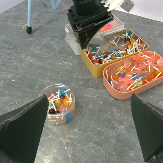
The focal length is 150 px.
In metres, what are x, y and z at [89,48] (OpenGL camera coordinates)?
(0.028, 0.107, -0.482)

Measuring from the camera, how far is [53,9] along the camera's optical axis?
649 mm

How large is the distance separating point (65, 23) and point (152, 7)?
0.382 metres

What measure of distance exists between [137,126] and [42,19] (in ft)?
2.163

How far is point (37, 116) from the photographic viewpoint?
0.122 meters

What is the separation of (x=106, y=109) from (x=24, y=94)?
0.229 m

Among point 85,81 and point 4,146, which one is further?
point 85,81

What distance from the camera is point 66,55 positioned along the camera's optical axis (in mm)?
503

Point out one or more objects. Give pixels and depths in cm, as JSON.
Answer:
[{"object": "jar", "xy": [59, 121], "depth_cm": 33.8}, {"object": "tin", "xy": [93, 69], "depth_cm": 41.8}, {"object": "oval tray", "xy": [127, 93], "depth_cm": 35.0}]

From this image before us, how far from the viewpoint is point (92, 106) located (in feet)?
1.243

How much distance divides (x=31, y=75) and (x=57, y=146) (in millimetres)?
231

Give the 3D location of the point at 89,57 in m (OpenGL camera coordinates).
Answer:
(0.025, 0.076, -0.461)

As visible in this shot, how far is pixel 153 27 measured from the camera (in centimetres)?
58.2

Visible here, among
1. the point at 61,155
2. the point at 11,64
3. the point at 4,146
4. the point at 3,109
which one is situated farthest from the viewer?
the point at 11,64

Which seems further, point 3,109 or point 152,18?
point 152,18

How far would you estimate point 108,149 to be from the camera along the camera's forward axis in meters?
0.312

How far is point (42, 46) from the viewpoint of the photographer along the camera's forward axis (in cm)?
54.2

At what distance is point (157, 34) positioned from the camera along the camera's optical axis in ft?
1.809
